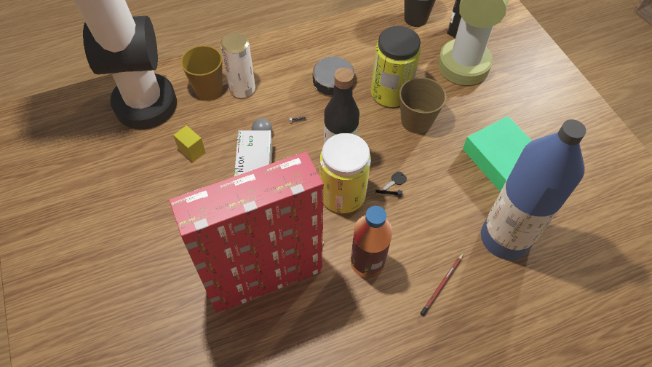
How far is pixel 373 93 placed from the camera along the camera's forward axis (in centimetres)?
113.6

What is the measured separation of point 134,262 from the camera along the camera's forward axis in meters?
0.955

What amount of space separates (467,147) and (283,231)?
462mm

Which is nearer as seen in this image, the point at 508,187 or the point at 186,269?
the point at 508,187

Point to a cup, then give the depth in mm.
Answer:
(420,100), 1118 mm

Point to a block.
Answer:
(189, 143)

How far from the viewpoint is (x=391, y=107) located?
3.746ft

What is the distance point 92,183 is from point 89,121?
0.481ft

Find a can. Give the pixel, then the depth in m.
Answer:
(238, 65), 1.065 m

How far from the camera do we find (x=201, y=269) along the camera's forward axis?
76.4cm

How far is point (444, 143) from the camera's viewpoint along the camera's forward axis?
1.095 metres

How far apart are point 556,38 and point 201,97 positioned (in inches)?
68.15

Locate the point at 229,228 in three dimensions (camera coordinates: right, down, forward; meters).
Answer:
(-0.121, 0.056, 0.705)

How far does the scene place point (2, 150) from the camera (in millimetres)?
1074

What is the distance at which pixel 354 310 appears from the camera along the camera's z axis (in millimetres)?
915

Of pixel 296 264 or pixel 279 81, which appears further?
pixel 279 81

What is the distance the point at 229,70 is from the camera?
1.081 m

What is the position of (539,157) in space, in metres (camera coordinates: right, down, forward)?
(0.290, -0.035, 0.765)

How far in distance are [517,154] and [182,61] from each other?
655 millimetres

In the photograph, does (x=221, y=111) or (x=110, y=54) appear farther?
(x=221, y=111)
